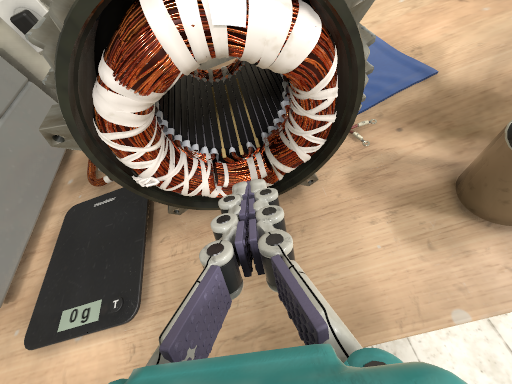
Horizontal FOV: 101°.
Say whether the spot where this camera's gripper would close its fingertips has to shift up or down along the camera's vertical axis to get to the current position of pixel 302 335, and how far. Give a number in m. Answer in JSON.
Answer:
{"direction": "down", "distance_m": 0.040}

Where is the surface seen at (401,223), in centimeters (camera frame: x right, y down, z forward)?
(16.7, 3.6, 24.5)

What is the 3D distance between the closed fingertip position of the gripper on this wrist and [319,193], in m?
0.17

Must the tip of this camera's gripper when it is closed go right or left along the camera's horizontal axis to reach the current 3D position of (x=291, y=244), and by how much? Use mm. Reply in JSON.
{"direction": "right", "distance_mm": 18}

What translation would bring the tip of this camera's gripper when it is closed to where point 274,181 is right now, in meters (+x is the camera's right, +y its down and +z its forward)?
(0.026, -0.021, 0.114)

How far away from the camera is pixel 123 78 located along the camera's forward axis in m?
0.12

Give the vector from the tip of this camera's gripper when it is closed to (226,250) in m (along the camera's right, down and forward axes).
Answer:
(-0.009, 0.016, -0.059)

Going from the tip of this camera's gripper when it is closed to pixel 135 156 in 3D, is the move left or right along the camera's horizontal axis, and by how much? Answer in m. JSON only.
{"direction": "left", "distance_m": 0.098}

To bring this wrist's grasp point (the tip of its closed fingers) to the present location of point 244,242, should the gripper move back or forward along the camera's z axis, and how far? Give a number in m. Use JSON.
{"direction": "back", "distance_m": 0.052}

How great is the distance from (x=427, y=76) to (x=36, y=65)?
0.78 meters

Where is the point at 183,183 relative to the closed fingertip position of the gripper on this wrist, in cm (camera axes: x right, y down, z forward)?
(-7.4, -1.8, 7.7)

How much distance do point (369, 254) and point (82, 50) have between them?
0.30m

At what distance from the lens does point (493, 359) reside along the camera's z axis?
2.485 ft

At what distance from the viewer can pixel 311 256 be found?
253mm

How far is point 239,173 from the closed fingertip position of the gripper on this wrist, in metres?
0.11

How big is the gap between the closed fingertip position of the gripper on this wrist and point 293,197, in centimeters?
15.9

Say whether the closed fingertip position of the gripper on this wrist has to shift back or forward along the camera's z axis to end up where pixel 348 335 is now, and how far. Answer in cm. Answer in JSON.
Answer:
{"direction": "back", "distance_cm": 9.1}

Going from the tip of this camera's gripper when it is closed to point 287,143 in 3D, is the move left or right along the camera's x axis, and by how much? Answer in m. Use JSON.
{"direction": "right", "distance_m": 0.037}

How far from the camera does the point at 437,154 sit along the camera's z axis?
10.83 inches

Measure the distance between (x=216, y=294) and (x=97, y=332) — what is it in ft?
1.00
